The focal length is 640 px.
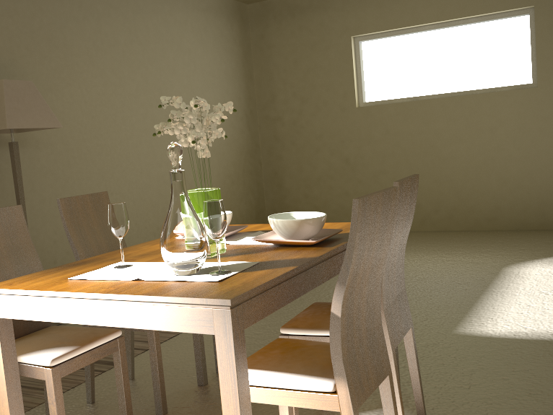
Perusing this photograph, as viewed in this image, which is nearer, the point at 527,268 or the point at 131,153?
the point at 527,268

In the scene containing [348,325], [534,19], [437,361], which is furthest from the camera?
[534,19]

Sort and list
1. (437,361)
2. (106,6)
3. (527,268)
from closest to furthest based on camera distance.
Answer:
(437,361) → (527,268) → (106,6)

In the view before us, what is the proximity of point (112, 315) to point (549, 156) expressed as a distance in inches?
240

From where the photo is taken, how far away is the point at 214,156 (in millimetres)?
7461

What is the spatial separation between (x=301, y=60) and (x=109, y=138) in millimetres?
3072

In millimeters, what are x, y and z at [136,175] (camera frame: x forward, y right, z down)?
(6202, -1367, -316)

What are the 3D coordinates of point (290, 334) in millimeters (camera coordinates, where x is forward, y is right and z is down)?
(2514, 55, 499)

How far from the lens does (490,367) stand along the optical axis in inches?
125

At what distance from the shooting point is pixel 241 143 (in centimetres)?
801

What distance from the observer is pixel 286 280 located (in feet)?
6.56

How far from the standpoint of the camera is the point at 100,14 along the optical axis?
5.83 meters

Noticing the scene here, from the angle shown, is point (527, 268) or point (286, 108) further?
point (286, 108)

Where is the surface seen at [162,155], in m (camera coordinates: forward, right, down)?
(6.59, -1.17, -0.54)

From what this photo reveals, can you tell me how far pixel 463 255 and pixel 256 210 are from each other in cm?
307

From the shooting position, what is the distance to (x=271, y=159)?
27.6 feet

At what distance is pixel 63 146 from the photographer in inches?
212

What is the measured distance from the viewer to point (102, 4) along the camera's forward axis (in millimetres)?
5862

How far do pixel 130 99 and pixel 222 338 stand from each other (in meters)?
4.82

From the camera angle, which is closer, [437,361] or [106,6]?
[437,361]

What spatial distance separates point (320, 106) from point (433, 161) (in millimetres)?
1561

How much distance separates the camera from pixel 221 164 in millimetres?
7579

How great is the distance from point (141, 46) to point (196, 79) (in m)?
0.97
